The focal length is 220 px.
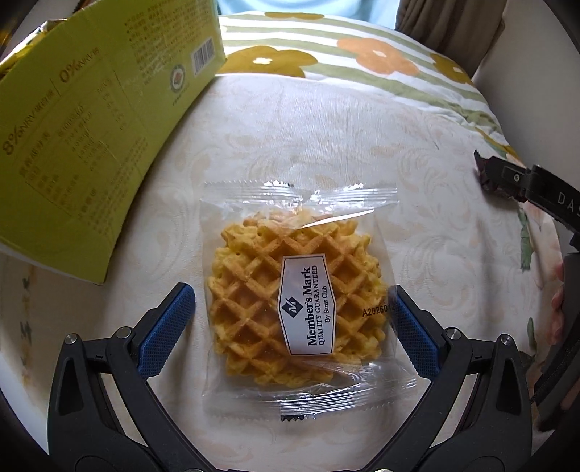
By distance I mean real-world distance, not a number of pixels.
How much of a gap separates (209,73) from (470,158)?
0.272 m

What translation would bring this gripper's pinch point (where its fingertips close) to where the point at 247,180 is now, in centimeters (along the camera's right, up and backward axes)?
(-2.9, 6.4, -2.0)

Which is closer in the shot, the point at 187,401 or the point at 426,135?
the point at 187,401

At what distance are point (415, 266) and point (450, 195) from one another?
0.227 feet

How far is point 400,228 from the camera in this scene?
0.138 metres

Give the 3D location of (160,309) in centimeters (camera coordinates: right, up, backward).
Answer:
(-5.7, -3.8, -8.1)

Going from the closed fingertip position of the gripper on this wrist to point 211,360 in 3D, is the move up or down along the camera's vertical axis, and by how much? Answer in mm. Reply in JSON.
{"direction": "down", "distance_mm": 41}

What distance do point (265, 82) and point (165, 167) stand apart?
12.7 cm

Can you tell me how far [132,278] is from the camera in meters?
0.116

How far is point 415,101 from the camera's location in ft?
1.581

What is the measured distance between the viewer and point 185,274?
12.2cm

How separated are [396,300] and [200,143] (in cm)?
17.5

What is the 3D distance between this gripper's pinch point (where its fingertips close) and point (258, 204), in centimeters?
5.0

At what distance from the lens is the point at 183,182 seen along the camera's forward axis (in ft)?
0.491

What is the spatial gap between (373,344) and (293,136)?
150mm

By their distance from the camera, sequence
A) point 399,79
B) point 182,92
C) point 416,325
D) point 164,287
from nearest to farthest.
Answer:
point 416,325, point 164,287, point 182,92, point 399,79

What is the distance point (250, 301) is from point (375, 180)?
4.60 inches

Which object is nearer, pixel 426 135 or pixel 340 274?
pixel 340 274

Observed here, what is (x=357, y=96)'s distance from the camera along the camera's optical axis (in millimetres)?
184

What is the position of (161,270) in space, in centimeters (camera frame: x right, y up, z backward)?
(-8.0, -3.0, -12.2)

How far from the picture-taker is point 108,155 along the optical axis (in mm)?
93

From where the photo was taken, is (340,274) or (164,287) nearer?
(340,274)

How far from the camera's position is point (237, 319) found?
9.0 centimetres

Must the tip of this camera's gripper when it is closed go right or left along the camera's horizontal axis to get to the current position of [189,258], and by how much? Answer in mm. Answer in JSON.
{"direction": "left", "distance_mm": 62}

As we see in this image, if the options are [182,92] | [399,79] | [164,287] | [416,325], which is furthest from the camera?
[399,79]

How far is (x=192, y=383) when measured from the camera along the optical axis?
0.095 meters

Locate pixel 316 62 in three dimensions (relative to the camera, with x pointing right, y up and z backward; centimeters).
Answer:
(7.5, 45.6, -52.1)
